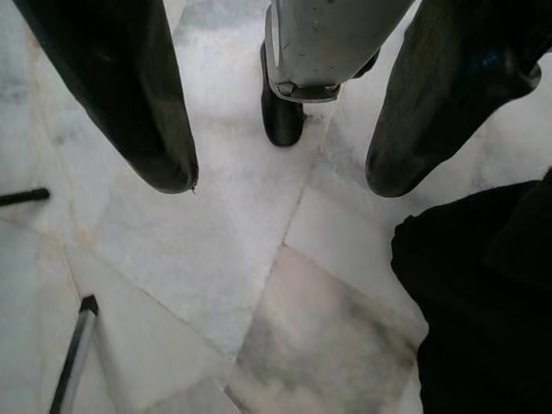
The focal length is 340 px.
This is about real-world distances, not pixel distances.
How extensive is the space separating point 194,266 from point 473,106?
587 millimetres

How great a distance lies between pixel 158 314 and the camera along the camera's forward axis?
0.611 meters

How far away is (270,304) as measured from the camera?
0.611 m

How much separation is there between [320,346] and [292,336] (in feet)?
0.172

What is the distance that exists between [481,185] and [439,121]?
25.15 inches

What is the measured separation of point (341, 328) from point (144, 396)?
37.3cm

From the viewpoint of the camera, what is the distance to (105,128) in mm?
66

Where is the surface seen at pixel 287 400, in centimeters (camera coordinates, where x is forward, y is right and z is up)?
(61.8, 2.2, -33.5)

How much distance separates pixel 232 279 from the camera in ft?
2.002

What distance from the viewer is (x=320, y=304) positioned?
24.09 inches

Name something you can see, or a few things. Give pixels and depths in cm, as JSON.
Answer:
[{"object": "marble floor", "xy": [259, 241], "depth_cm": 60.9}]

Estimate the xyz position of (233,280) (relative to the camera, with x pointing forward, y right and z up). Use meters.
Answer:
(0.610, -0.074, -0.117)

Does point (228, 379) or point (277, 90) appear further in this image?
point (228, 379)

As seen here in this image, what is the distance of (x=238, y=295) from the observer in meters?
0.611

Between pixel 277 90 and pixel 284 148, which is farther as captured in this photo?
pixel 284 148

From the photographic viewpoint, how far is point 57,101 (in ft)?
1.999

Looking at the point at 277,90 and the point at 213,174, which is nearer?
the point at 277,90

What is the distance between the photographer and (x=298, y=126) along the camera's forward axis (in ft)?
1.917
